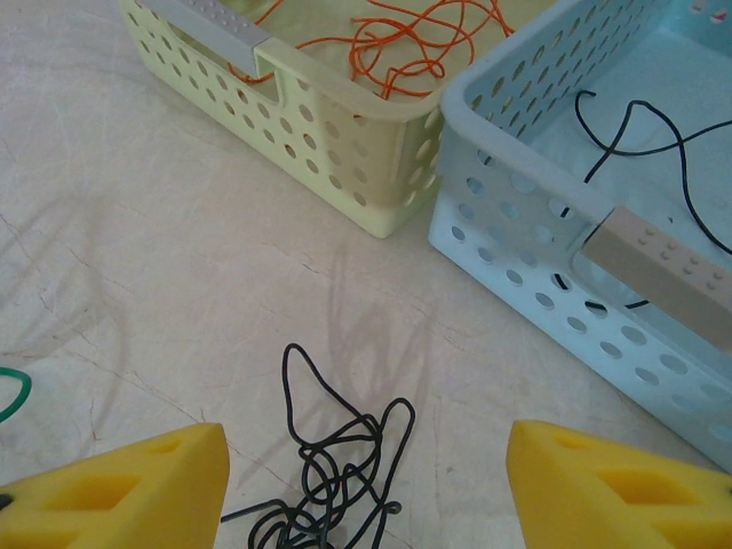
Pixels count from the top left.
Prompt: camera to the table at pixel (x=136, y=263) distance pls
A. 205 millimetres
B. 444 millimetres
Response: A. 205 millimetres

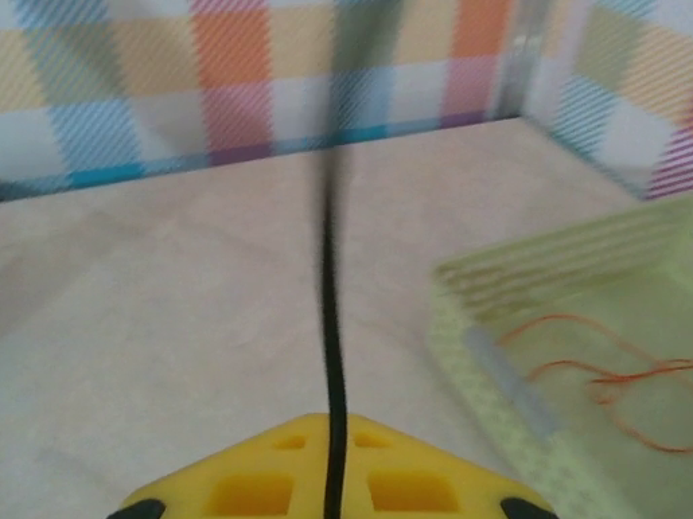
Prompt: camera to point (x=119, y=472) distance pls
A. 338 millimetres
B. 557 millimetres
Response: A. 338 millimetres

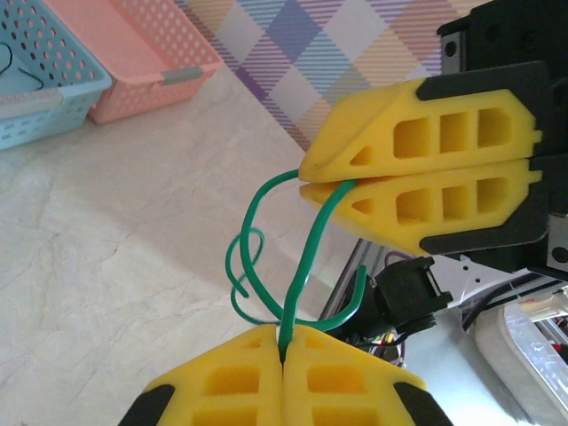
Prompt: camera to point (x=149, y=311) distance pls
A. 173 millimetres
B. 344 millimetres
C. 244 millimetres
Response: B. 344 millimetres

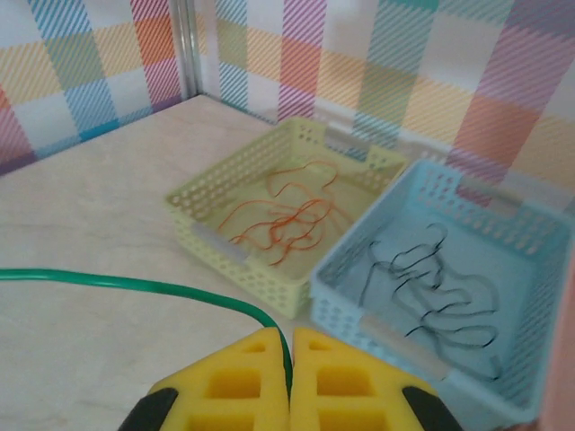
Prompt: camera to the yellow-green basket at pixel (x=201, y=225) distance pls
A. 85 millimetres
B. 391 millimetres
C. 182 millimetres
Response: B. 391 millimetres

